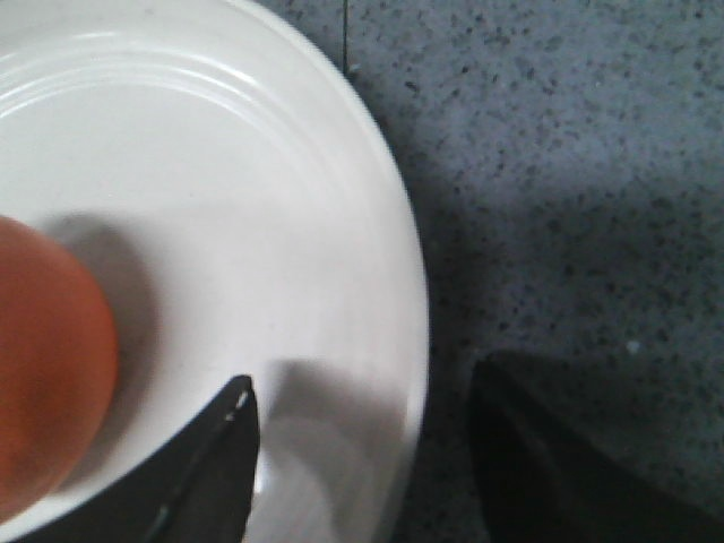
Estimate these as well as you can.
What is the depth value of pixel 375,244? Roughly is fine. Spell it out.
One hundred thirteen millimetres

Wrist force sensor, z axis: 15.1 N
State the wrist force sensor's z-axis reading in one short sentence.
The wrist force sensor reads 15.1 N on its z axis.

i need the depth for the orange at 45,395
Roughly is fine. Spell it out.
One hundred seven millimetres

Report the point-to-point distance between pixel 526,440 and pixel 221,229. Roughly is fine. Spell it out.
Ninety-two millimetres

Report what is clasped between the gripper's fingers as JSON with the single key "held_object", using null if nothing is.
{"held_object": null}

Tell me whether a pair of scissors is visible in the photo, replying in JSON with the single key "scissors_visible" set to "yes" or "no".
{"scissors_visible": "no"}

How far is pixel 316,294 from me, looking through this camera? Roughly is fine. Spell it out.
One hundred twenty-seven millimetres

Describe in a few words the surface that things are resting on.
A dark grey, speckled stone-like surface

